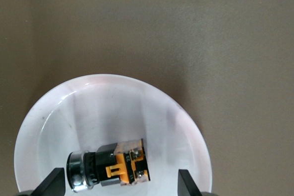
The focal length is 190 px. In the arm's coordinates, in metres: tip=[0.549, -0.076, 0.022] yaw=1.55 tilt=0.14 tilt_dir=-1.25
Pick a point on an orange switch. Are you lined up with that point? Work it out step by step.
Orange switch: at (110, 168)
Where the gripper would land: (123, 173)
Offset right in the picture ~ -0.008 m
Offset up in the picture ~ 0.012 m
Picture right, in the arm's axes = (cos(yaw), sin(yaw)) = (cos(1.55), sin(1.55)) = (0.021, 1.000)
Picture up, in the arm's axes = (-sin(yaw), cos(yaw)) = (-1.000, 0.021)
Move = offset right * picture right + offset up * picture up = -0.008 * (0.021, 1.000) + 0.012 * (-1.000, 0.021) = (-0.012, -0.008) m
New position = tip + move = (0.549, -0.076) + (-0.012, -0.008) = (0.537, -0.084) m
Distance to move = sqrt((-0.012)**2 + (-0.008)**2) = 0.014 m
Lined up (within 0.02 m)? 0.014 < 0.02, so yes
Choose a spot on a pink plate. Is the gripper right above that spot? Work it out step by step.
Pink plate: at (55, 122)
Where the gripper would land: (123, 173)
Offset right in the picture ~ -0.071 m
Offset up in the picture ~ 0.038 m
Picture right, in the arm's axes = (cos(yaw), sin(yaw)) = (cos(1.55), sin(1.55)) = (0.021, 1.000)
Picture up, in the arm's axes = (-sin(yaw), cos(yaw)) = (-1.000, 0.021)
Move = offset right * picture right + offset up * picture up = -0.071 * (0.021, 1.000) + 0.038 * (-1.000, 0.021) = (-0.039, -0.070) m
New position = tip + move = (0.549, -0.076) + (-0.039, -0.070) = (0.510, -0.146) m
Distance to move = sqrt((-0.039)**2 + (-0.070)**2) = 0.080 m
Lined up (within 0.02 m)? 0.080 >= 0.02, so no
